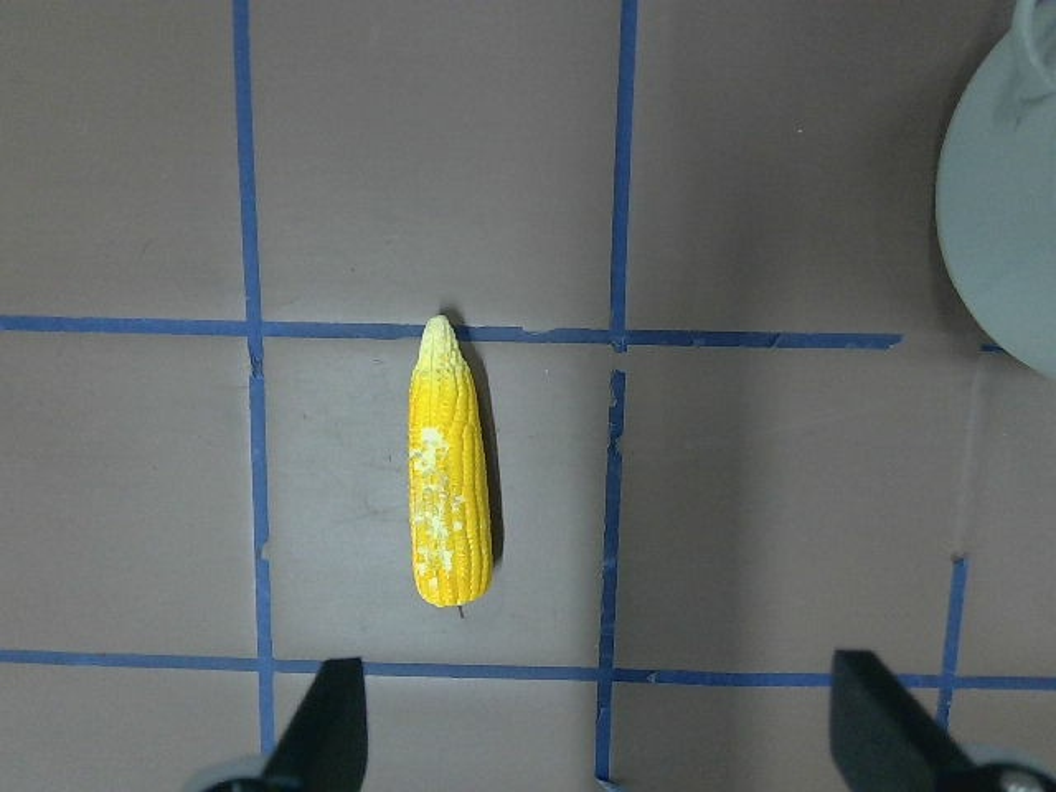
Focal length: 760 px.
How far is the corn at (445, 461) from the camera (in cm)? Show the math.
Real size ≈ 18.1 cm
Opposite edges: (436, 317), (455, 604)
Size in pixels = √((455 − 436)² + (604 − 317)²) = 288 px
Depth = focal length × real size / size in pixels = 760 × 18.1 / 288 = 47.8 cm
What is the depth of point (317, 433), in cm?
51.3
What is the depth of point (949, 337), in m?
0.497
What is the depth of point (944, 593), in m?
0.526
